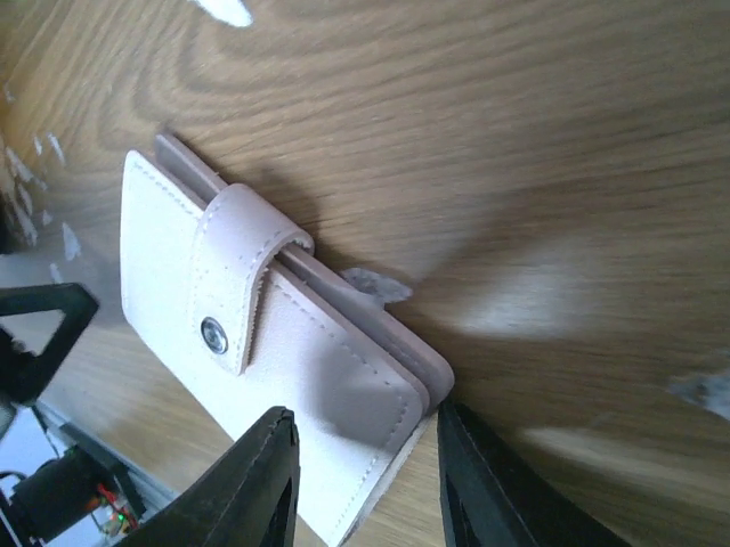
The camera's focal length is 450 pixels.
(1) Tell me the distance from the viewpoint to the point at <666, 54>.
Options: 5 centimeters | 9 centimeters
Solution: 5 centimeters
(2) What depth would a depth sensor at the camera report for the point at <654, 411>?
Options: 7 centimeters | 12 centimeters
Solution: 7 centimeters
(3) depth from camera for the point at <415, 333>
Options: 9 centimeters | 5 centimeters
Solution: 9 centimeters
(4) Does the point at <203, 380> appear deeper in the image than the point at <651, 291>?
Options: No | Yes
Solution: Yes
